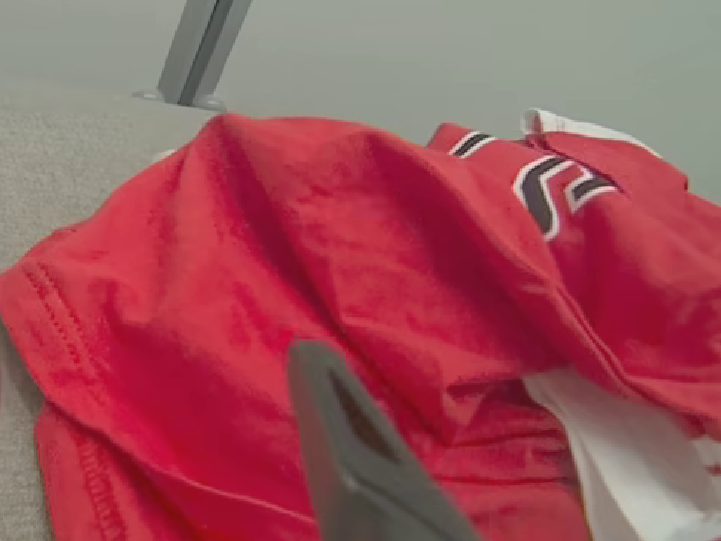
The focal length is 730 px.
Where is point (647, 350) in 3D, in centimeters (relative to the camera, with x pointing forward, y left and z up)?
(22.7, -7.6, -2.2)

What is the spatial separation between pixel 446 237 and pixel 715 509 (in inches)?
3.91

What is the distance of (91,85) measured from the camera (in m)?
0.66

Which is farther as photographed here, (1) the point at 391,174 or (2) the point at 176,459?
(1) the point at 391,174

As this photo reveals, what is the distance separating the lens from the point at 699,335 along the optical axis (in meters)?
0.23

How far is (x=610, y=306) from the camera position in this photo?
23.5 centimetres

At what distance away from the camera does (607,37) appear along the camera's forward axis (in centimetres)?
91.8

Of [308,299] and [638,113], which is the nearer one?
[308,299]

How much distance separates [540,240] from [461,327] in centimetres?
3.9

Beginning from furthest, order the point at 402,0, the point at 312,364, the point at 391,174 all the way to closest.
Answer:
the point at 402,0
the point at 391,174
the point at 312,364

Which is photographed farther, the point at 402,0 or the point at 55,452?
the point at 402,0

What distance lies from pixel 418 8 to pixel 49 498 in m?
0.71

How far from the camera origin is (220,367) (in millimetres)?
178

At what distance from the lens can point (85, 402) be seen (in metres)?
0.17

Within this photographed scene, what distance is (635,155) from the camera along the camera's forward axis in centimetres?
49.5

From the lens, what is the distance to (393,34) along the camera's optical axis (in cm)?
78.9

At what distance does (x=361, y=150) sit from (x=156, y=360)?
8.7 cm

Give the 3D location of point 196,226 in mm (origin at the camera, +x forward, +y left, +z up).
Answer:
(208, 47, 13)

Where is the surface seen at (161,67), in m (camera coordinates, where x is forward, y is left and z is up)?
(0.682, 0.186, 0.194)

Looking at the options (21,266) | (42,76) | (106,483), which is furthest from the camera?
(42,76)

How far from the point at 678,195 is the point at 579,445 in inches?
12.35

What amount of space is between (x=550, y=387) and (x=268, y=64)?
59.3 cm

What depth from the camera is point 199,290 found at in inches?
7.55
